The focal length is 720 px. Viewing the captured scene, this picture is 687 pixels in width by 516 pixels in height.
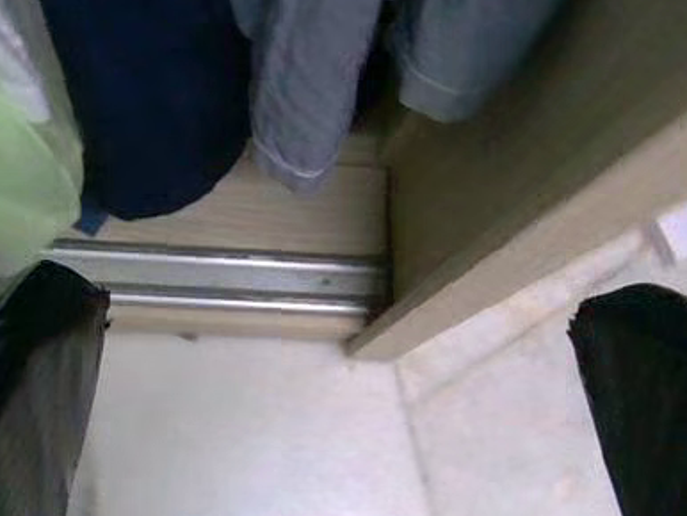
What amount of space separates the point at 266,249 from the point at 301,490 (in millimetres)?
229

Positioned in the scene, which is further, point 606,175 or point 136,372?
point 136,372

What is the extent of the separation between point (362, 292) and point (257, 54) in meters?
0.33

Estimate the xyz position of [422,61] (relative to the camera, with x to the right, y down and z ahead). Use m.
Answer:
(0.036, -0.090, 0.338)

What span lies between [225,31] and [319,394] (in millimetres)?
403

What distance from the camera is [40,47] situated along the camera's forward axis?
0.36 meters

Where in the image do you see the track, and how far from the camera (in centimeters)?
[157, 280], 63.3 centimeters

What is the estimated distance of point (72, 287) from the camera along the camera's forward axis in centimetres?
8.9

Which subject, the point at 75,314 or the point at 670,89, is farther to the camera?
the point at 670,89

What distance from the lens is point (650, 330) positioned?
0.09 metres

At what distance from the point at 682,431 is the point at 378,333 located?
0.53 m

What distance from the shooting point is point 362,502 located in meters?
0.68

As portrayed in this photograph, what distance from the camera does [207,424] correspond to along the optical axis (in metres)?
0.68

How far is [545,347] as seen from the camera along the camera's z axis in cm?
76.2

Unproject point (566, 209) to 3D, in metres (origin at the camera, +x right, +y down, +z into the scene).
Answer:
(0.090, -0.020, 0.300)

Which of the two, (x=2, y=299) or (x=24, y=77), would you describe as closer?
(x=2, y=299)

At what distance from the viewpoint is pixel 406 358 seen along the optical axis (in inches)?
28.68

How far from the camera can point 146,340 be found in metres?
0.69
